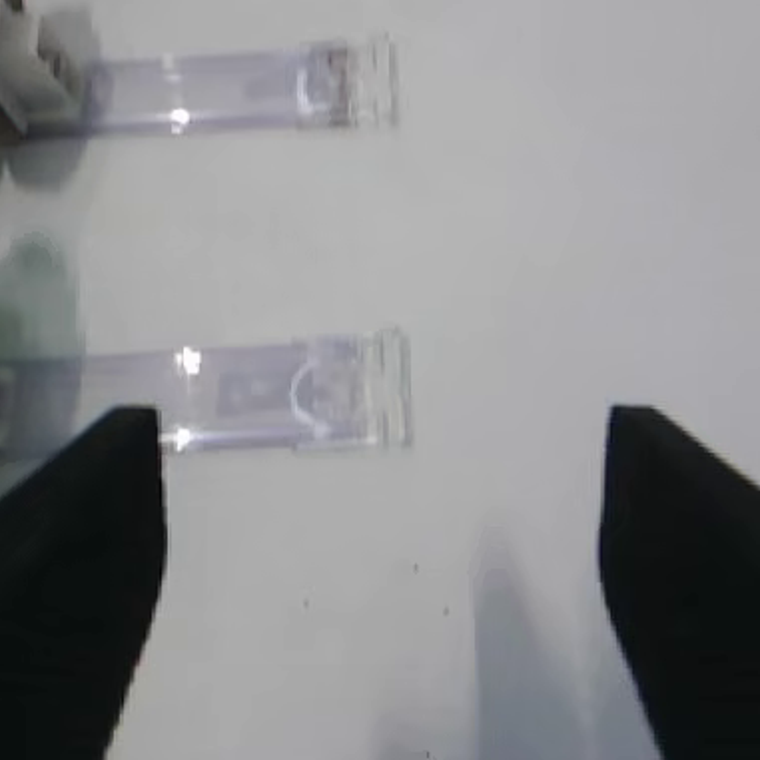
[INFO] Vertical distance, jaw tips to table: 178 mm
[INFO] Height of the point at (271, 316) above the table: 0 mm
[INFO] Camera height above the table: 298 mm
